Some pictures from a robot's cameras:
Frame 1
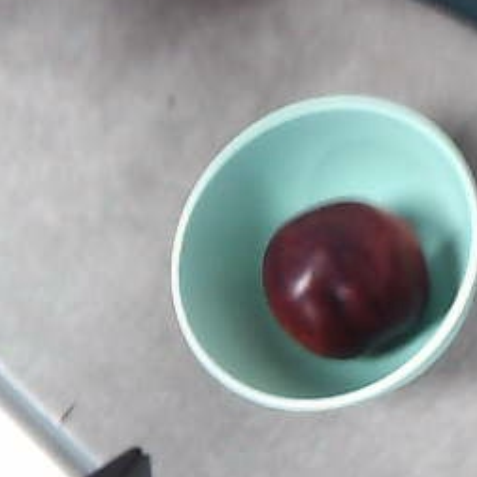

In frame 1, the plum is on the right.
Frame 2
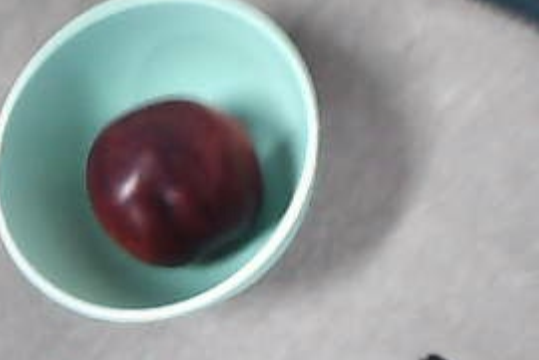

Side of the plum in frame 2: left.
